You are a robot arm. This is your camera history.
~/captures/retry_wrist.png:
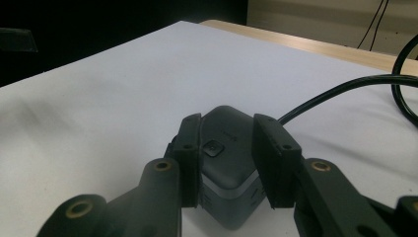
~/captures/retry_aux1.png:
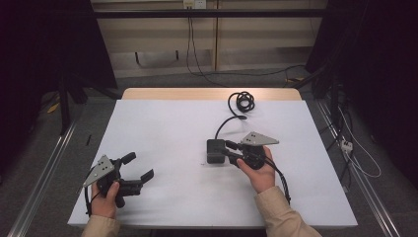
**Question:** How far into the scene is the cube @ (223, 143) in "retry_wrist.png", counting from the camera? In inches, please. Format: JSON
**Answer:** {"value_in": 5.6}

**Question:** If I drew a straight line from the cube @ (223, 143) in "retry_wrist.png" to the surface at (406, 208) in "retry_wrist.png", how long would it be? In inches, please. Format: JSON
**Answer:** {"value_in": 3.8}

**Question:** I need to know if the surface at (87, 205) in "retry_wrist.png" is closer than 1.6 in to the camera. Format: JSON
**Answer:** {"value": false}

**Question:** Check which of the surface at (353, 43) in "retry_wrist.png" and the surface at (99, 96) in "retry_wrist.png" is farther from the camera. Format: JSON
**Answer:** {"value": "surface at (353, 43) in \"retry_wrist.png\""}

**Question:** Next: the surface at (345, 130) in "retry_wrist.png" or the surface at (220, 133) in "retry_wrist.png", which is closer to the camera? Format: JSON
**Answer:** {"value": "surface at (220, 133) in \"retry_wrist.png\""}

